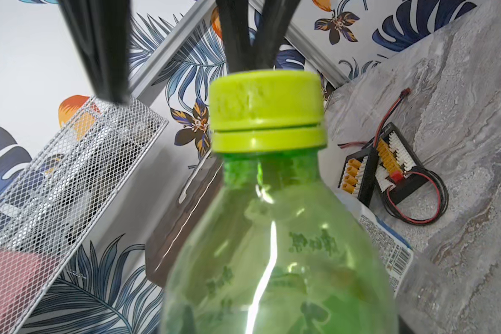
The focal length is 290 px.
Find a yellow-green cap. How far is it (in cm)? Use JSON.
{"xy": [266, 107], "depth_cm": 6.7}
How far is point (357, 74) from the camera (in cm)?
85.2
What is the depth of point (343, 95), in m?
0.751
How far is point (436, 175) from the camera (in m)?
0.356
